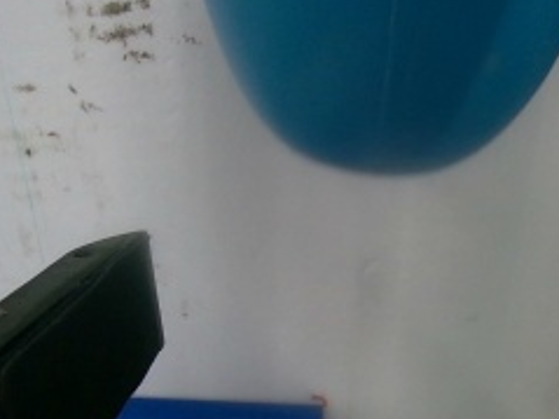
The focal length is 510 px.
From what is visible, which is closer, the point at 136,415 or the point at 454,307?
the point at 454,307

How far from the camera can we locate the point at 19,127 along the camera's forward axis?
0.279 m

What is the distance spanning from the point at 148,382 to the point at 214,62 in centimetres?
18.8

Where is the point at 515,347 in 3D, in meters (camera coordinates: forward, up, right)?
(0.267, -0.078, 0.133)

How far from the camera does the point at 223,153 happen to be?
0.867ft

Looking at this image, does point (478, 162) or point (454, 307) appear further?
point (454, 307)

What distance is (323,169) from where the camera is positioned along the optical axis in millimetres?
258

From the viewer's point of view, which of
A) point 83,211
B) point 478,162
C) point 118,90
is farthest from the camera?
point 83,211

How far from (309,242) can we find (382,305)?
0.176ft

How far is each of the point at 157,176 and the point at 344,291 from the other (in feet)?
0.377

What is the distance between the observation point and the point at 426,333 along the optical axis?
0.273m

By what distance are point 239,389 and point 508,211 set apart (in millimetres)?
184

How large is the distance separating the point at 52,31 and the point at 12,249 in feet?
0.390

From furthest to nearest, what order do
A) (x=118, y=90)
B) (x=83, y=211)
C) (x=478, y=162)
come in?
(x=83, y=211) > (x=118, y=90) > (x=478, y=162)

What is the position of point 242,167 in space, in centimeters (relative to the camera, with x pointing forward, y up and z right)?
(26.5, 2.1, -1.8)

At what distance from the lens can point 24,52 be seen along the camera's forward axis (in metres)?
0.267

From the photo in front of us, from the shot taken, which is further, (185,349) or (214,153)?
(185,349)

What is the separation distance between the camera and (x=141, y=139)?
27.0 cm

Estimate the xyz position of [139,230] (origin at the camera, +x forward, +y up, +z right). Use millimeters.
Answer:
(284, -12, -73)

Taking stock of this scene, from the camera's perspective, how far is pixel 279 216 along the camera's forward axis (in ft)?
0.882

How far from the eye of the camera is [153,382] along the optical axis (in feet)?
1.017

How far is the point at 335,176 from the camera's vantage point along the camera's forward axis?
257 mm

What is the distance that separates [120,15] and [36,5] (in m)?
0.040
